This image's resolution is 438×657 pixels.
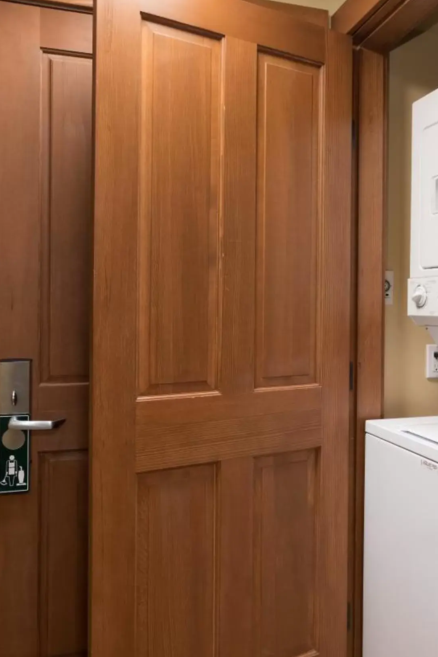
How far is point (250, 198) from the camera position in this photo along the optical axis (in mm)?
1633

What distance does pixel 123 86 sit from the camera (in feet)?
4.76

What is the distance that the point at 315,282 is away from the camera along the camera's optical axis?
1.76 m

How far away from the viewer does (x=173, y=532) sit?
5.16 ft

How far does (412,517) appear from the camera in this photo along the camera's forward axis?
1.58 metres

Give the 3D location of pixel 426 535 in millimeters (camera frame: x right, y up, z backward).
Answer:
(526, -524, -1520)

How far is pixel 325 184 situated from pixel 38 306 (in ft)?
2.93

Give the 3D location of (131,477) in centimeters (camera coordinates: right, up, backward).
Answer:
(-21, -36, -149)

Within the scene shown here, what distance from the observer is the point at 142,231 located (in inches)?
59.2

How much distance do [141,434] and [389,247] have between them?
1.09 meters

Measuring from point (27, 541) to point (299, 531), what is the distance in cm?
77

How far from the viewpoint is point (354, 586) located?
187cm

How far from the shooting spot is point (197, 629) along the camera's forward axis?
1609mm

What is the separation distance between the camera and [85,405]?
1.82 m

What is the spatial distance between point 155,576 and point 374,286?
1.04 metres

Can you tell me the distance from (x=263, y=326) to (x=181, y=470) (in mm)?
441

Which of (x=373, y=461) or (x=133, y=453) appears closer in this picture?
(x=133, y=453)

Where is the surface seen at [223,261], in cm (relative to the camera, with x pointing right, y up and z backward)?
(1, 18, -160)

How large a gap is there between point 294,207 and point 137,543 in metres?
0.99
